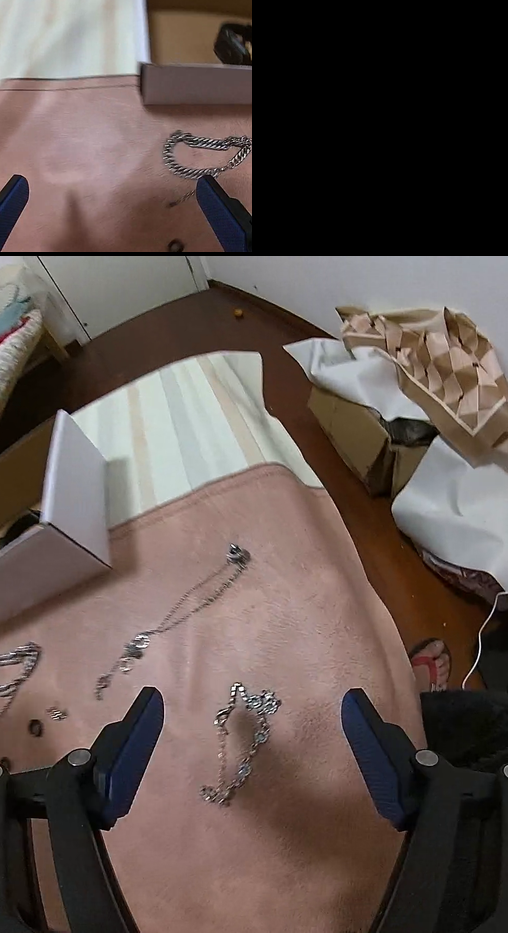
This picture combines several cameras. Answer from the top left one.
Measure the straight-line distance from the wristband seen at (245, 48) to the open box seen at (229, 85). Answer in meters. 0.052 m.
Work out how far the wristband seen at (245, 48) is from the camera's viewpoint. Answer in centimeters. 15.2 cm.
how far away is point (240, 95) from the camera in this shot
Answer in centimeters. 15.2 cm.
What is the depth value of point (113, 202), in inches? 6.4 in.
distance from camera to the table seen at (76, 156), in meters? 0.173 m.
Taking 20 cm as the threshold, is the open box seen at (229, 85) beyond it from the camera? No.
